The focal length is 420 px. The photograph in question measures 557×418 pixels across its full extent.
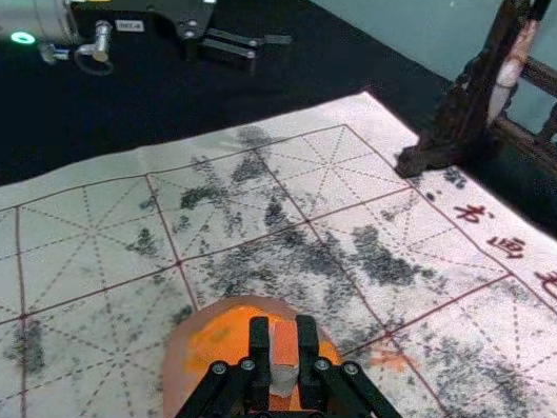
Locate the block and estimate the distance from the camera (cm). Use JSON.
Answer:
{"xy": [284, 343], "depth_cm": 15.5}

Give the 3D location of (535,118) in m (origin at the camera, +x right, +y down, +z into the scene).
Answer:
(0.247, -0.087, 0.403)

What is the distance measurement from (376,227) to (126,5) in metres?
0.234

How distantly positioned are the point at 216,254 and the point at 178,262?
2.6 centimetres

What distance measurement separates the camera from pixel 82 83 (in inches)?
17.56

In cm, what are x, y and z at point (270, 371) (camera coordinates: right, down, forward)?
(-0.3, 5.7, 14.8)

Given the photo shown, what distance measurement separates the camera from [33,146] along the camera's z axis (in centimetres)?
36.3

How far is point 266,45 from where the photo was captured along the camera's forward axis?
27.5 cm

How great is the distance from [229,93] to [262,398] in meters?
0.360

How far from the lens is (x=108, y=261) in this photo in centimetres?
27.9

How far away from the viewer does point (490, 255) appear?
0.961 feet

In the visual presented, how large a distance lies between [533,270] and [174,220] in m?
0.251

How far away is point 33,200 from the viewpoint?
12.42 inches

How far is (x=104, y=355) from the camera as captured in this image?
23.3 cm

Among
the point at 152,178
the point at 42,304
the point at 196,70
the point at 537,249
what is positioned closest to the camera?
the point at 42,304

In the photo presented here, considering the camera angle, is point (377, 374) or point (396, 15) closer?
point (377, 374)

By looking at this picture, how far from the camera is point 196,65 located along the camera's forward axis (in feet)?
1.607
